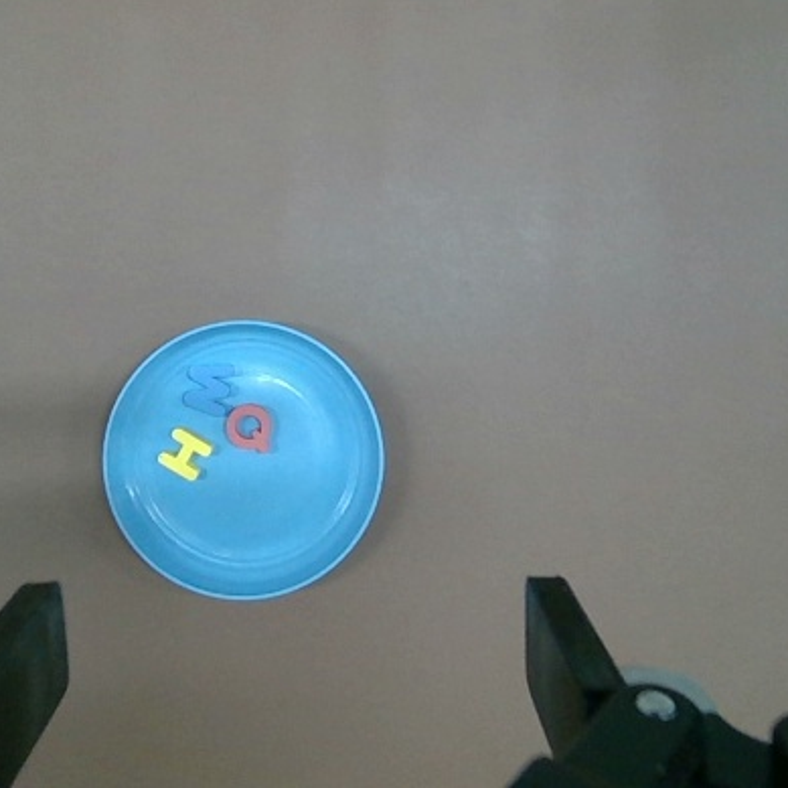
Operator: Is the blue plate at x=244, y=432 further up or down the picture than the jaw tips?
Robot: up
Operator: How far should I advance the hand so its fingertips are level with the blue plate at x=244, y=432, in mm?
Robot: 397 millimeters
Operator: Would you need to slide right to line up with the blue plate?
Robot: no
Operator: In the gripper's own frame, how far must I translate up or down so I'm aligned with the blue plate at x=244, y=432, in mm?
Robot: 79 millimeters down
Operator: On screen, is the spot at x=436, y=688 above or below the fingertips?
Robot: below
